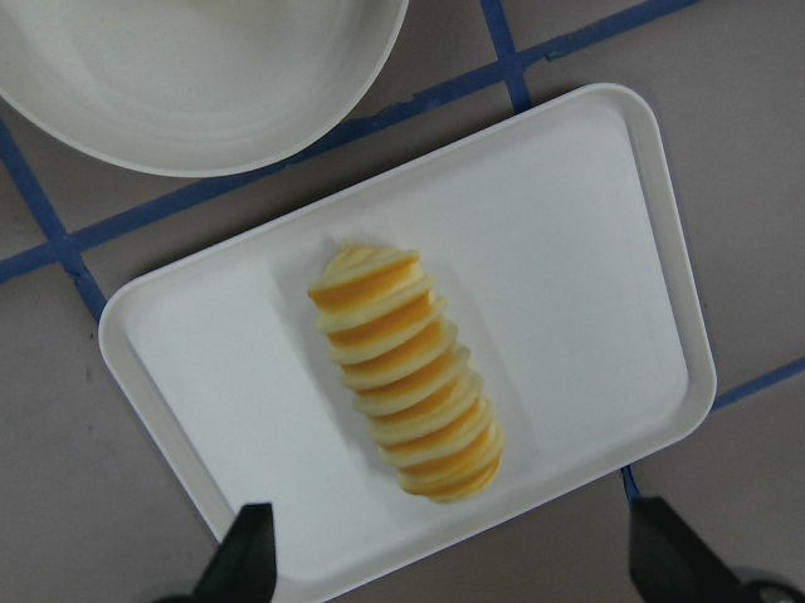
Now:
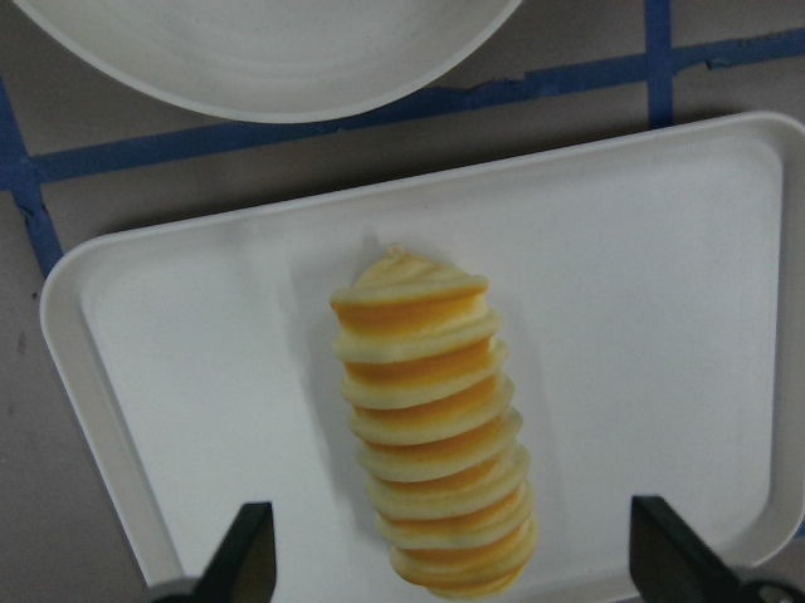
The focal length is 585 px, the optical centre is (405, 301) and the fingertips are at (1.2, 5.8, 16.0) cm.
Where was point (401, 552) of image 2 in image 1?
[402, 471]
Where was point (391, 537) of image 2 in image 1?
[392, 460]
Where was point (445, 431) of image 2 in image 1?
[409, 368]
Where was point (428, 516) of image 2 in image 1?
[413, 437]
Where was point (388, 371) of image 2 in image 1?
[358, 332]
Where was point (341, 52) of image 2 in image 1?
[275, 111]
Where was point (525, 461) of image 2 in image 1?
[478, 382]
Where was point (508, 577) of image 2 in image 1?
[488, 473]
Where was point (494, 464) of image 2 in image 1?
[453, 386]
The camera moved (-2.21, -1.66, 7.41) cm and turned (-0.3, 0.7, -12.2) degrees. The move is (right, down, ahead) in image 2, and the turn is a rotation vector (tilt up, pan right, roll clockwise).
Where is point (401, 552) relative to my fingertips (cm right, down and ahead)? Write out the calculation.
In image 1: (402, 471)
Lens distortion: small
Corrected for the turn = (402, 471) rotated by (0.3, -0.7, 12.2) degrees = (359, 463)
Shift in y = 463 − 552 = -89 px
Pixels from centre = 463 − 301 = 162 px
Depth = (focal length × move down − pixels from centre × move ahead) ÷ shift = (585 × (-1.66) − 162 × 7.41) ÷ (-89) = (-971.1 − 1200.42) ÷ (-89) = -2171.52 ÷ (-89) = 24.4 cm
Right of the camera = (x − centre x) × depth ÷ focal length = (401 − 405) × 24.4 ÷ 585 = -0.2 cm
Down from the camera = (y − centre y) × depth ÷ focal length = (552 − 301) × 24.4 ÷ 585 = 10.5 cm
From the fingertips = (right, down, depth) − fingertips = (-0.2, 10.5, 24.4) − (1.2, 5.8, 16.0) = (-1.4, 4.7, 8.4) cm
If I closed now, would that point be between the fingertips? no
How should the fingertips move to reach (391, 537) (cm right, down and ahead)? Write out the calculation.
In image 1: (392, 460)
Lens distortion: small
Corrected for the turn = (392, 460) rotated by (0.3, -0.7, 12.2) degrees = (352, 450)
Shift in y = 450 − 537 = -87 px
Pixels from centre = 450 − 301 = 149 px
Depth = (focal length × move down − pixels from centre × move ahead) ÷ shift = (585 × (-1.66) − 149 × 7.41) ÷ (-87) = (-971.1 − 1104.09) ÷ (-87) = -2075.19 ÷ (-87) = 23.9 cm
Right of the camera = (x − centre x) × depth ÷ focal length = (391 − 405) × 23.9 ÷ 585 = -0.6 cm
Down from the camera = (y − centre y) × depth ÷ focal length = (537 − 301) × 23.9 ÷ 585 = 9.6 cm
From the fingertips = (right, down, depth) − fingertips = (-0.6, 9.6, 23.9) − (1.2, 5.8, 16.0) = (-1.8, 3.8, 7.9) cm
If I closed now, would that point be between the fingertips? no
